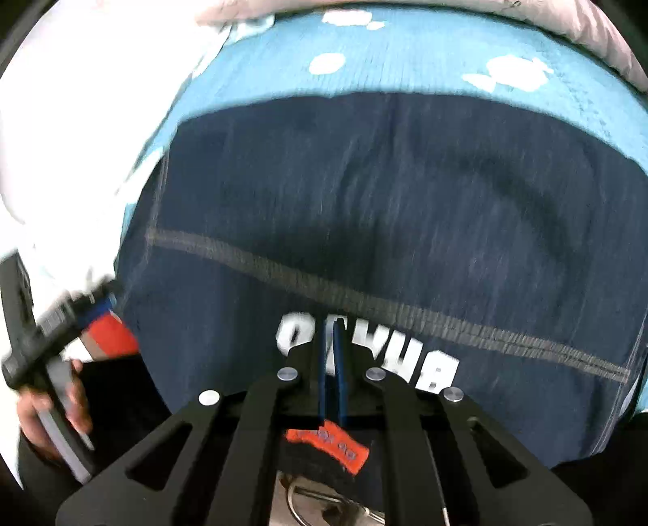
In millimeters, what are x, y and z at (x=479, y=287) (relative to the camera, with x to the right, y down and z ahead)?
(92, 14, 126)

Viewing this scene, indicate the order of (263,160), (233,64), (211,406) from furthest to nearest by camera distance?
(233,64), (263,160), (211,406)

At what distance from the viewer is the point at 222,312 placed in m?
0.151

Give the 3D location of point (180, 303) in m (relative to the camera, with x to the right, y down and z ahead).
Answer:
(-0.107, 0.030, 0.163)

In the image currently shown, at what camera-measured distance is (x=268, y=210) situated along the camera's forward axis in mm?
157

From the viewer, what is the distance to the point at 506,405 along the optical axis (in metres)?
0.107

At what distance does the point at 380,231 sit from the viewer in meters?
0.139

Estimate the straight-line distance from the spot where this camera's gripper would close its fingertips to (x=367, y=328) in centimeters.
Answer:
2.4

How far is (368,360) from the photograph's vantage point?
0.293 feet

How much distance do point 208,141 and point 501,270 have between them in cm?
24.6

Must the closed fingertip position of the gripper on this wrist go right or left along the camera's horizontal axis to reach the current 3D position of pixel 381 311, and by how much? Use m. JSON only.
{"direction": "right", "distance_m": 0.031}

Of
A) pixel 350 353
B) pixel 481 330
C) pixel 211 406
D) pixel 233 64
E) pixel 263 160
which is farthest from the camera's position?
pixel 233 64

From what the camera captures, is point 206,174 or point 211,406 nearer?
point 211,406

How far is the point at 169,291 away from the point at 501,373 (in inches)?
9.47

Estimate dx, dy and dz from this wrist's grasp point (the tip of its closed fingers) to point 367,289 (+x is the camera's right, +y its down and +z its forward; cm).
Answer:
(2.4, -2.2, 0.7)

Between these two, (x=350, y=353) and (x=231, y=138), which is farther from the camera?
(x=231, y=138)

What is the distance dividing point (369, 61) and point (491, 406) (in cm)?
34.3

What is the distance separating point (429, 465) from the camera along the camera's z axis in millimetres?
39

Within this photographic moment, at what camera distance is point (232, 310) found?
0.490 feet

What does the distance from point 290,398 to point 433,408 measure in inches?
1.83

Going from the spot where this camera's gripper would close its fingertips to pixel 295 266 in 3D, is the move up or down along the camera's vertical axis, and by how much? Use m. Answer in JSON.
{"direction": "up", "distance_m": 0.035}

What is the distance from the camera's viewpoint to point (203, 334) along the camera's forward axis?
0.152 m

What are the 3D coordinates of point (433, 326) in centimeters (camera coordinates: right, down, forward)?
(6.3, 3.6, 12.9)

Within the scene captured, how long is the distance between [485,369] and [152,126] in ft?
1.617

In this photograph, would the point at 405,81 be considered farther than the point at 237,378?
Yes

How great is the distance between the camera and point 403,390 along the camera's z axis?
0.225 feet

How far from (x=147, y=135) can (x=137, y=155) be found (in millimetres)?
36
